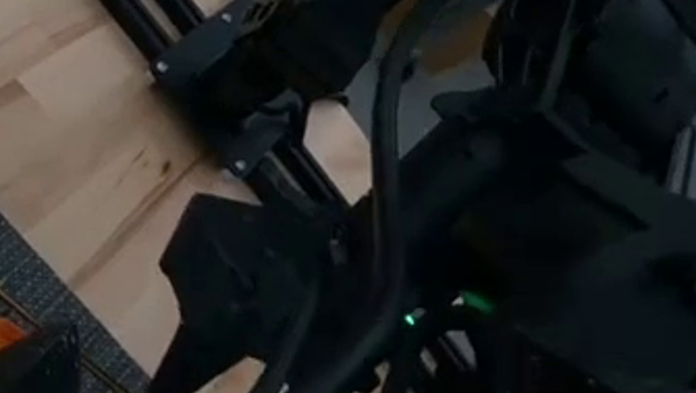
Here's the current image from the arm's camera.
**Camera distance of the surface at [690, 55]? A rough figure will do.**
27 centimetres

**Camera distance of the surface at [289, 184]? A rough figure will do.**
62 centimetres

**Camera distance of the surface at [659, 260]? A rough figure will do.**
20 centimetres

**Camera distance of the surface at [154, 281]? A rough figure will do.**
51 centimetres

